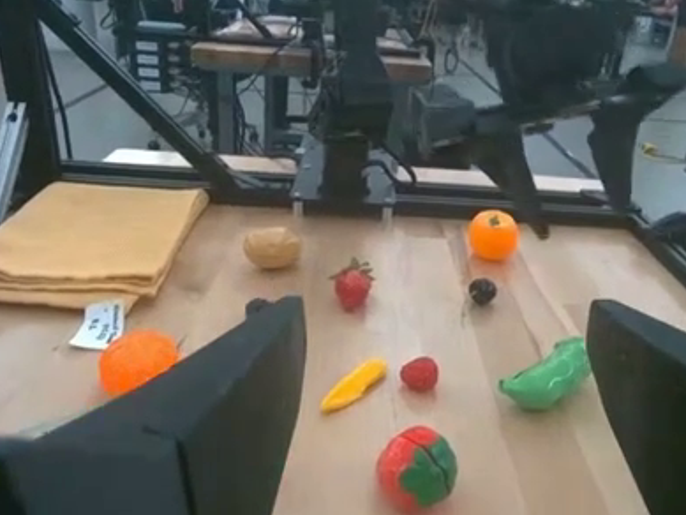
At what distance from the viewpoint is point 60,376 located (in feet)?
1.363

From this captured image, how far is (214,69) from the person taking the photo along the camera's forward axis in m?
1.827

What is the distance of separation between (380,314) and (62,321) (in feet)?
0.850

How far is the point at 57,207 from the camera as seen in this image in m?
0.618

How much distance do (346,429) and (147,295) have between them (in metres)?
0.216

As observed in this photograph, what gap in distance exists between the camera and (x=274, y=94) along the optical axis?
2.089 meters

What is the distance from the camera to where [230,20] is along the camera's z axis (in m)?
2.032

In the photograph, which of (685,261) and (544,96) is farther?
(685,261)

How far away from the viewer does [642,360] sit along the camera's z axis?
82mm

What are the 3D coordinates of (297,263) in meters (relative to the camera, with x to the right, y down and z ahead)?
(-0.045, 0.006, 0.580)

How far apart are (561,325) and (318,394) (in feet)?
0.770

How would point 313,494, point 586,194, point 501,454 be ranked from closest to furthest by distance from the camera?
1. point 313,494
2. point 501,454
3. point 586,194

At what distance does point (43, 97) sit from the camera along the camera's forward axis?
653mm

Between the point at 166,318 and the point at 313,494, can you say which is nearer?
the point at 313,494

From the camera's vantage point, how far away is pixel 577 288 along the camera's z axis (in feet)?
1.847

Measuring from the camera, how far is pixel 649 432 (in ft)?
0.265

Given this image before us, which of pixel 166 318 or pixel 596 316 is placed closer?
pixel 596 316

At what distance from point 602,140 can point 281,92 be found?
71.66 inches

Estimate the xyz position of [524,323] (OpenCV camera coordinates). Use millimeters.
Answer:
(163, 59, 500)

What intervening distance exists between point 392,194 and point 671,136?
4371 mm

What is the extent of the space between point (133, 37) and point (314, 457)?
1889mm

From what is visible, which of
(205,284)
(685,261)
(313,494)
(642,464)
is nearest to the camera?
(642,464)

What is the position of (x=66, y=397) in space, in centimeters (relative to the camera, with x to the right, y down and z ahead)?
(-18.4, 9.3, 39.6)
